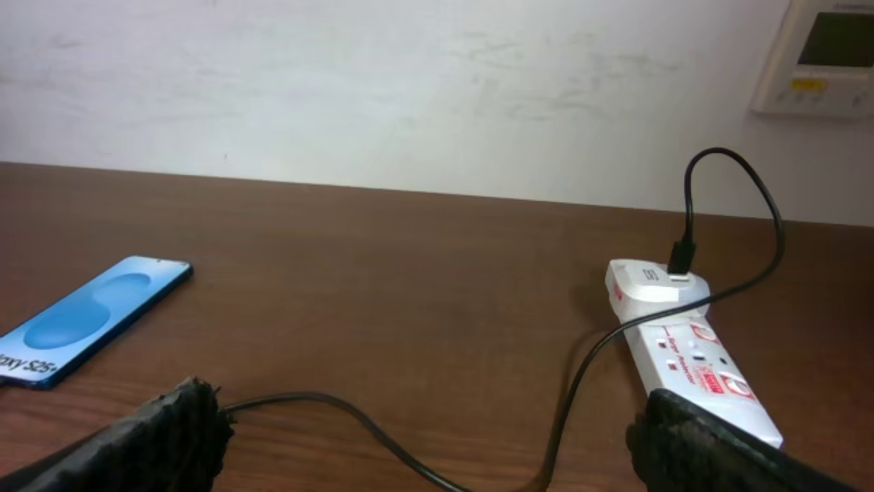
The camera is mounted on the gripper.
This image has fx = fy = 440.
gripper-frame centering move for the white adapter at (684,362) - Right by 18 cm, down by 14 cm
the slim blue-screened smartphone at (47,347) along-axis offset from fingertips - 19 cm
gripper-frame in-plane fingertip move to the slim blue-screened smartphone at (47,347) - Left by 29 cm, down by 13 cm
